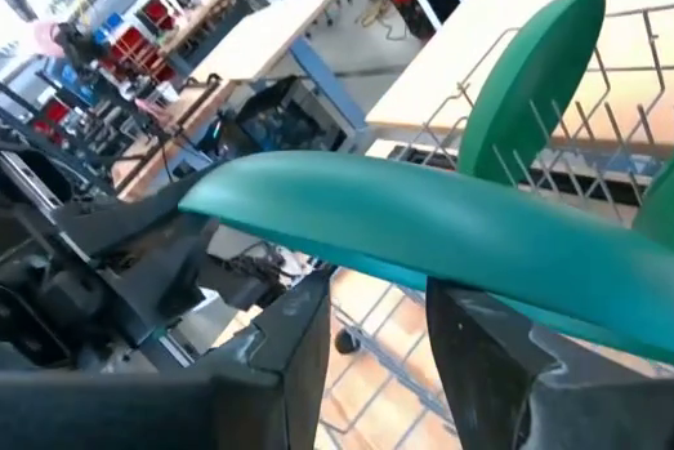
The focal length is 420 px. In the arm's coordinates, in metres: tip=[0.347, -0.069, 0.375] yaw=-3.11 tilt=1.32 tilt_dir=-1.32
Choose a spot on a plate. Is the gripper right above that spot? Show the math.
Plate: at (446, 237)
Going straight down, the gripper lands at: (381, 283)
Offset right in the picture: about 0.022 m
Offset up in the picture: about -0.002 m
Picture right, in the arm's axes = (cos(yaw), sin(yaw)) = (cos(-3.11), sin(-3.11)) = (-1.000, -0.032)
Picture up, in the arm's axes = (-sin(yaw), cos(yaw)) = (0.032, -1.000)
Move = offset right * picture right + offset up * picture up = 0.022 * (-1.000, -0.032) + (-0.002) * (0.032, -1.000) = (-0.022, 0.001) m
Goal = tip + move = (0.347, -0.069) + (-0.022, 0.001) = (0.325, -0.068) m
Distance to move = sqrt((-0.022)^2 + 0.001^2) = 0.022 m
Lined up (within 0.02 m)? 0.022 >= 0.02, so no
